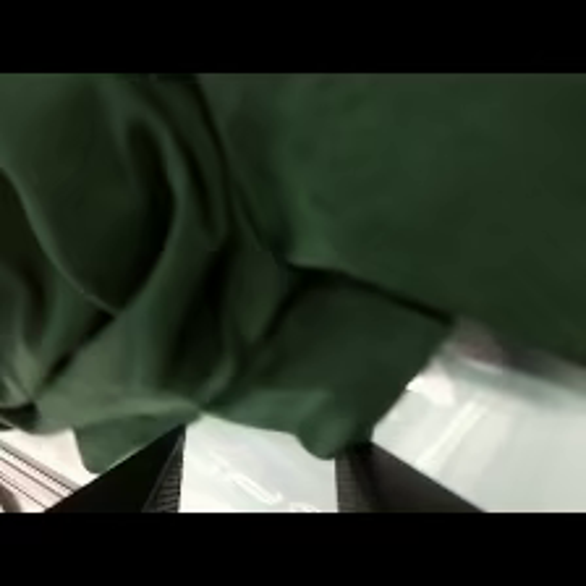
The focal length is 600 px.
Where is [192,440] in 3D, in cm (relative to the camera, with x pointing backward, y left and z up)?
(-27.2, 2.8, -5.2)

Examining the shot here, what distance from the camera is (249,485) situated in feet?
0.836

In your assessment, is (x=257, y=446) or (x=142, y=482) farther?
(x=257, y=446)

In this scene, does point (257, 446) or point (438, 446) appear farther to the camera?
point (257, 446)

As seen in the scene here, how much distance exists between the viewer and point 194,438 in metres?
0.270

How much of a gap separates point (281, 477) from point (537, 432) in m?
0.111

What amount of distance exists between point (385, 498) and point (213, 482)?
0.474 feet

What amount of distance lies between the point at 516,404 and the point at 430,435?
3.0 cm

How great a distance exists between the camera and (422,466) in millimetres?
178

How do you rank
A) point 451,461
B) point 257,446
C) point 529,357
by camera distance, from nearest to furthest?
point 529,357
point 451,461
point 257,446

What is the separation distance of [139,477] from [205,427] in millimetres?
109

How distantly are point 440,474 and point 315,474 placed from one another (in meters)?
0.057

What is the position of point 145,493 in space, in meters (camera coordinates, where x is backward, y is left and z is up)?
(-0.145, 0.026, -0.040)

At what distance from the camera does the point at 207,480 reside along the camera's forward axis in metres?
0.279

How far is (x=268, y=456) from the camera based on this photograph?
23.5 cm

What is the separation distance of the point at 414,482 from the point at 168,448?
0.068 metres

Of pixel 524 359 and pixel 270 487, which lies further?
pixel 270 487

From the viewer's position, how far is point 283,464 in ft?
0.754

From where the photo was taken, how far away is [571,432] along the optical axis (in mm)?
141

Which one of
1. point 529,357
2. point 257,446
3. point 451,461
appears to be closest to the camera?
point 529,357

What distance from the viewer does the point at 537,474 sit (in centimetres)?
15.1

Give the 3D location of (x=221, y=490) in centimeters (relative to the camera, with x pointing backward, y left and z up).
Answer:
(-27.5, 1.5, -7.5)

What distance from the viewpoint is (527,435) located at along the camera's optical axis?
149mm
